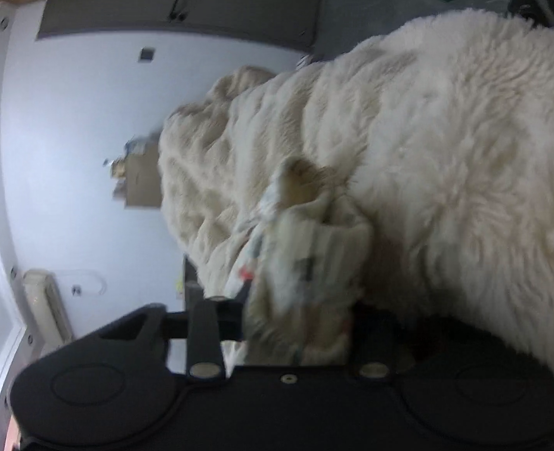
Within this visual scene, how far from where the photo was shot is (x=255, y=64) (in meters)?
1.655

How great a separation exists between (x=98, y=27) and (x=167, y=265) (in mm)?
1855

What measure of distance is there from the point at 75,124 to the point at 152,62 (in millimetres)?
685

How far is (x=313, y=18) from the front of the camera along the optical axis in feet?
5.114

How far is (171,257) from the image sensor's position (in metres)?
2.134

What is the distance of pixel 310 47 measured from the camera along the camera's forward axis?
1649 millimetres

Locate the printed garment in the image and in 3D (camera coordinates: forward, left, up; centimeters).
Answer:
(312, 254), at (8.1, -1.0, -0.8)

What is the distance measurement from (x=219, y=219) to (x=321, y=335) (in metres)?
0.484

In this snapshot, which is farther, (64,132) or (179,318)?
(64,132)

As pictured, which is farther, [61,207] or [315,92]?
[61,207]

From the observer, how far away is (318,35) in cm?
156.7

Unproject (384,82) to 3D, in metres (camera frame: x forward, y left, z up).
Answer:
(0.140, -0.060, 0.080)

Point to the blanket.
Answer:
(455, 160)

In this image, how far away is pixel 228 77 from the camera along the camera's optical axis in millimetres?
648

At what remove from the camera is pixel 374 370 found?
5.8 cm

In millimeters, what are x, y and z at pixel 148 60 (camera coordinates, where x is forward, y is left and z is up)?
(1488, 841, 1048)

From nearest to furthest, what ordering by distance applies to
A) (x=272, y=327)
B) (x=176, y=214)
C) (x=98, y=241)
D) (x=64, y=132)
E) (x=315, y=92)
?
1. (x=272, y=327)
2. (x=315, y=92)
3. (x=176, y=214)
4. (x=64, y=132)
5. (x=98, y=241)

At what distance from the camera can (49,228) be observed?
1.790m

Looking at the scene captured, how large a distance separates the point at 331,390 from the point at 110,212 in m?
2.211
